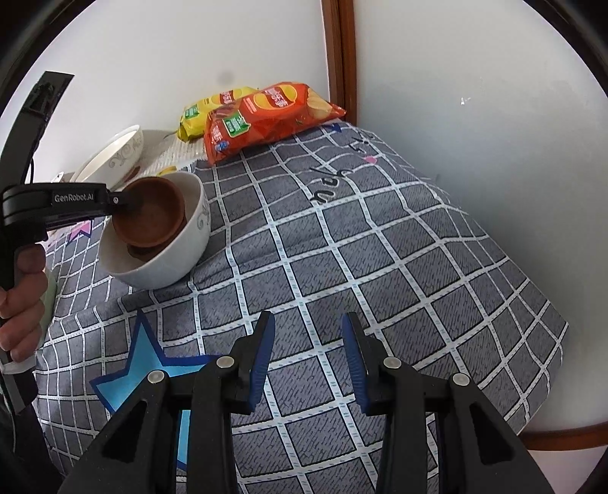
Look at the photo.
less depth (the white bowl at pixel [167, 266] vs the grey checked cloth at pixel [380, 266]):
white bowl
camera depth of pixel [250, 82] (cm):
40
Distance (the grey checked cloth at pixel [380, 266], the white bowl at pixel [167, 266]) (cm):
17
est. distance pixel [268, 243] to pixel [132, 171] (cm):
37
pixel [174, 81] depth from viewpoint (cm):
33
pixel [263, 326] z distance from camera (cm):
10
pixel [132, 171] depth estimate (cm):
34
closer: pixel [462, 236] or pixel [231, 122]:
pixel [462, 236]
